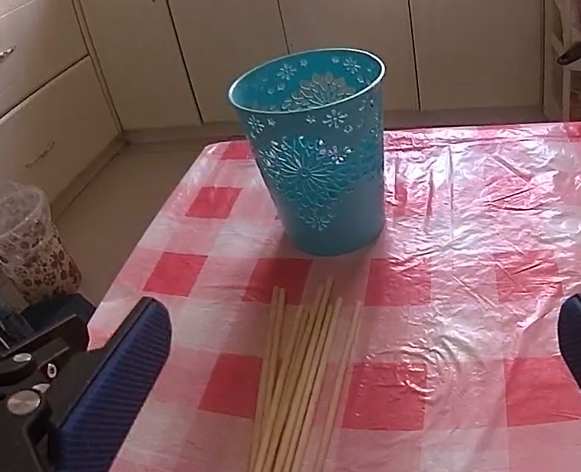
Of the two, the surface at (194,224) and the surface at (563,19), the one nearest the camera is the surface at (194,224).
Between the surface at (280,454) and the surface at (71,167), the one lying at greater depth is the surface at (71,167).
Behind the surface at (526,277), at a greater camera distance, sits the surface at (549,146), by 11.5 centimeters.
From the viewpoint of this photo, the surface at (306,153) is 35.9 centimeters away.
